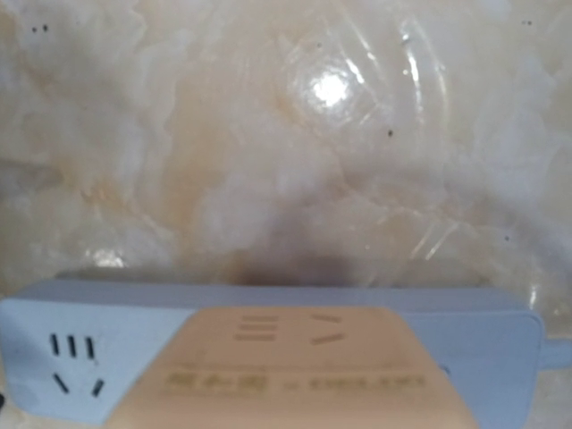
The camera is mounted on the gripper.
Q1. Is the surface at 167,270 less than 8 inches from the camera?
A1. Yes

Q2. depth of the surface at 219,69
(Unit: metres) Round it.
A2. Close to 0.15 metres.

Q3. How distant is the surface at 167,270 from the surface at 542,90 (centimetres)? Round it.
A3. That's roughly 15 centimetres.

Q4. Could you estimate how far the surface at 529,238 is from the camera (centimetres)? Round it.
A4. The camera is 15 centimetres from the surface at 529,238.

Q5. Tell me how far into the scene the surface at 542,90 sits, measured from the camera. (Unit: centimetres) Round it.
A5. Its depth is about 15 centimetres.

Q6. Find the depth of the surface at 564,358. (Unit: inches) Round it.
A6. Estimated at 6 inches.

